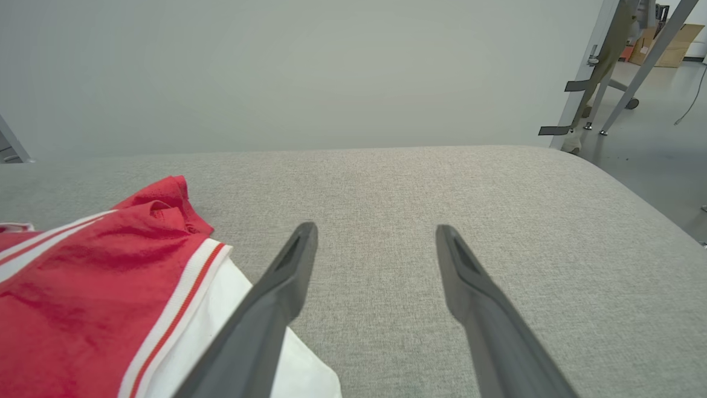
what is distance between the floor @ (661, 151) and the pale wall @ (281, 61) Approx. 1.728m
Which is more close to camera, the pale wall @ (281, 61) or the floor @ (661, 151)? The pale wall
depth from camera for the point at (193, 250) Approx. 0.172m
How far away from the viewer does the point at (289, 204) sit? Approx. 0.279m
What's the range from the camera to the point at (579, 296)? Approx. 0.192m
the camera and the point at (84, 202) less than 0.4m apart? Yep
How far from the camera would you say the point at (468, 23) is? Approx. 0.501m
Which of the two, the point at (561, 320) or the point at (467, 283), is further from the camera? The point at (561, 320)
